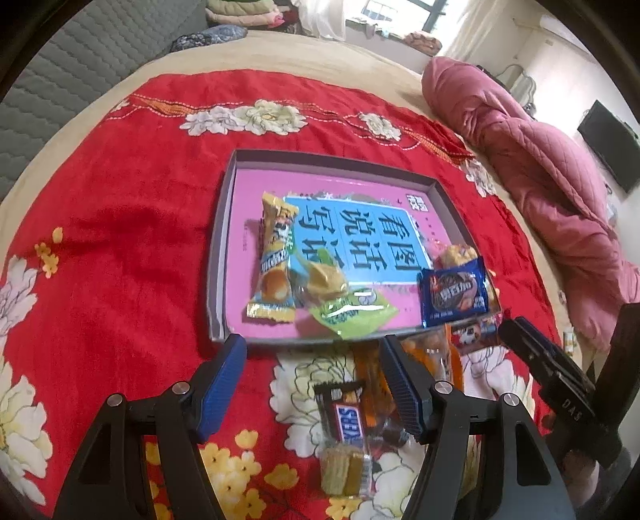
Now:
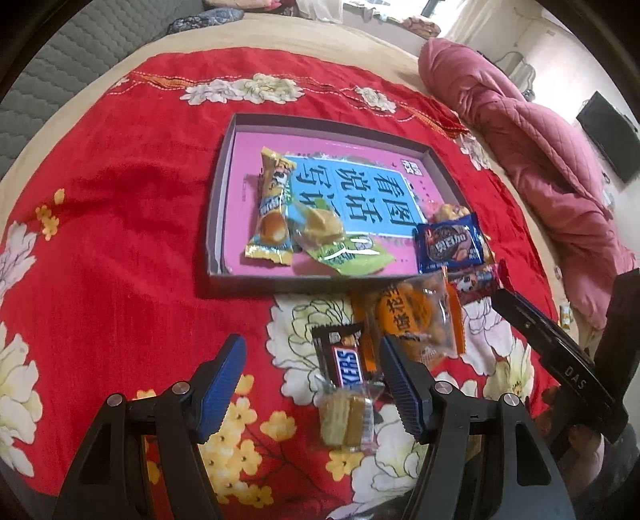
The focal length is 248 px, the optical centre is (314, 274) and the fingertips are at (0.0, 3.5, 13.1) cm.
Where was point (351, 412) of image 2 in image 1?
[350, 467]
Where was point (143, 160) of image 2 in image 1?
[140, 201]
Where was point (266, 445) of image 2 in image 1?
[270, 493]
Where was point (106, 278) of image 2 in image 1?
[107, 329]
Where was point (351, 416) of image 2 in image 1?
[350, 470]
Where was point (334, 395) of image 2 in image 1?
[335, 451]
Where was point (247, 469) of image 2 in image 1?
[252, 514]
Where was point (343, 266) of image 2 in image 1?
[346, 325]
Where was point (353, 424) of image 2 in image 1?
[352, 477]
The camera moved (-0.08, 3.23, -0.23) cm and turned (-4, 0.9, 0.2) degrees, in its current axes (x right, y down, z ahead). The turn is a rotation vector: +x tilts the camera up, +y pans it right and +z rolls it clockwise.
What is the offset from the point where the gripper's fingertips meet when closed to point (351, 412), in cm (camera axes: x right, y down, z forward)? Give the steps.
Same point in image 1: (350, 467)
Lens distortion: too large to triangulate
Depth ≈ 13.8 cm
Right of the camera ≈ 2.3 cm
Down from the camera ≈ 8.7 cm
Offset = (right, down, depth) - fingertips = (2.3, 8.7, 13.8) - (0.0, 3.5, 13.1) = (2.3, 5.2, 0.7) cm
Between the fingers? no
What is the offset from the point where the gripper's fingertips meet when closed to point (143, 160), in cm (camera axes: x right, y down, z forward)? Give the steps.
Same point in image 1: (140, 201)
Lens distortion: too large to triangulate
Depth ≈ 19.5 cm
Right of the camera ≈ -18.2 cm
Down from the camera ≈ -12.1 cm
Offset = (right, down, depth) - fingertips = (-18.2, -12.1, 19.5) - (0.0, 3.5, 13.1) = (-18.2, -15.6, 6.4) cm
Between the fingers? no
